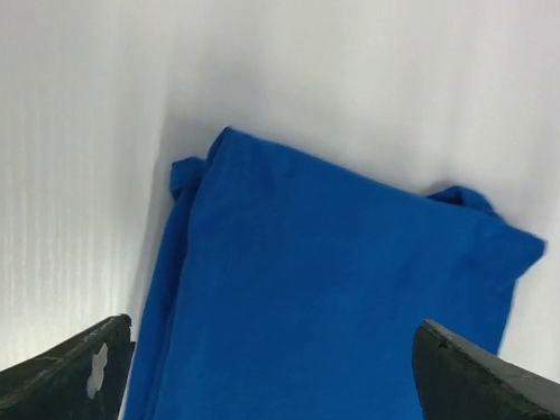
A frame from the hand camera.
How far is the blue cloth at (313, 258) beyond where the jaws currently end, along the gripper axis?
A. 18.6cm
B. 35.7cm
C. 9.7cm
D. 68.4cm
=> C
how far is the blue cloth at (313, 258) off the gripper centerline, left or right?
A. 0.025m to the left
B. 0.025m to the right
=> B
